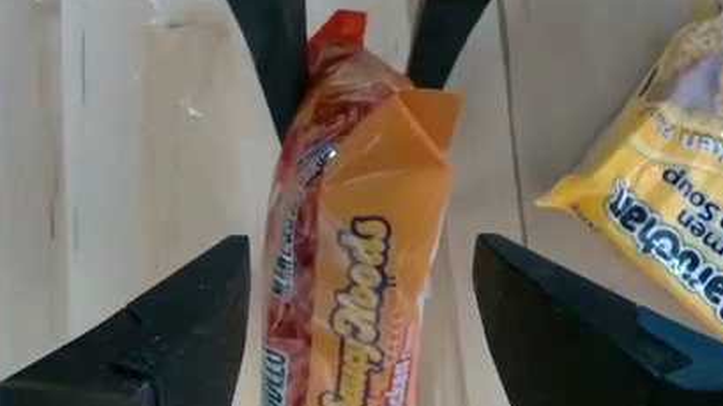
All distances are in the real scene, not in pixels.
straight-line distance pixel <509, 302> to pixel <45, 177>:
10.4 in
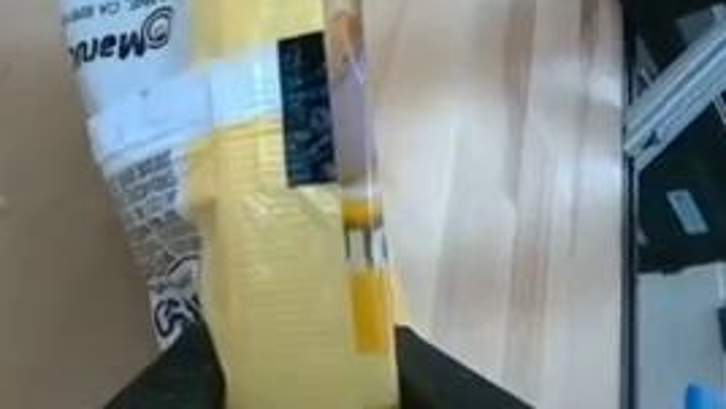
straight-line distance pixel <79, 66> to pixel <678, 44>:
18.8 in
